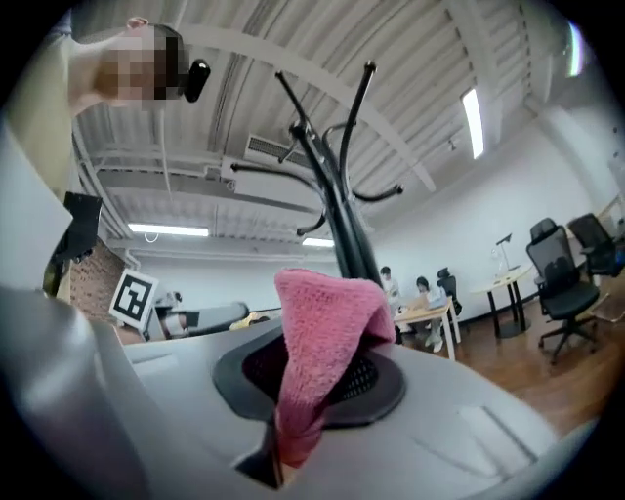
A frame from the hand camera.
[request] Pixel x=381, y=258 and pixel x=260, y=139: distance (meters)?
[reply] Approx. 3.448 m.
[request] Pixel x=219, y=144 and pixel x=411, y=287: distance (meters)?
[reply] Approx. 4.064 m.
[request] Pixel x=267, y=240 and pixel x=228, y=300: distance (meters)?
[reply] Approx. 1.695 m.
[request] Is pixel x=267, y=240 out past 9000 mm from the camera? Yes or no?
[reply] No.
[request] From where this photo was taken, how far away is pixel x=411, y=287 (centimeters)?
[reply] Approx. 277.6 cm.
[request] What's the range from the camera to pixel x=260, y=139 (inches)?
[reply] Approx. 47.7 in.
